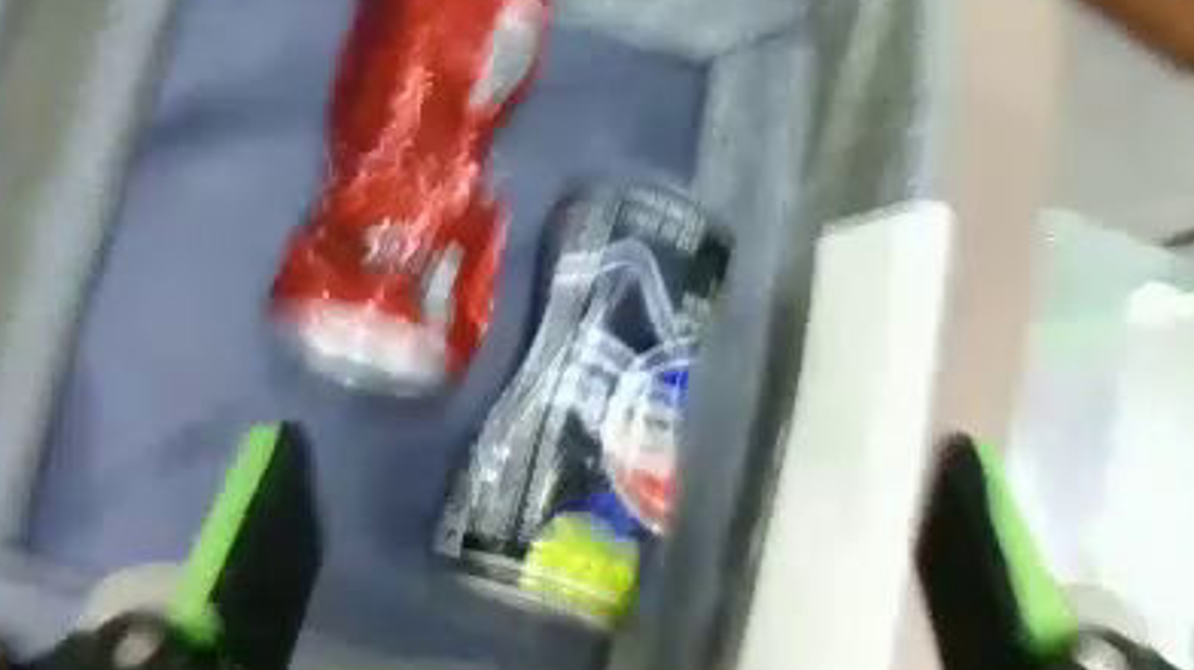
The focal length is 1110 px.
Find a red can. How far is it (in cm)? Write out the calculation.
Pixel: (415, 156)
Edge pixels: (326, 131), (493, 179)
Span in the image = √((493 − 326)² + (179 − 131)²) = 174 px
Physical span ≈ 4.4 cm
Depth = focal length × physical span ÷ span in the image = 1110 × 4.4 ÷ 174 = 28.1 cm
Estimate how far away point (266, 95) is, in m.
0.320
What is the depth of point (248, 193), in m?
0.311
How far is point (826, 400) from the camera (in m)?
0.269
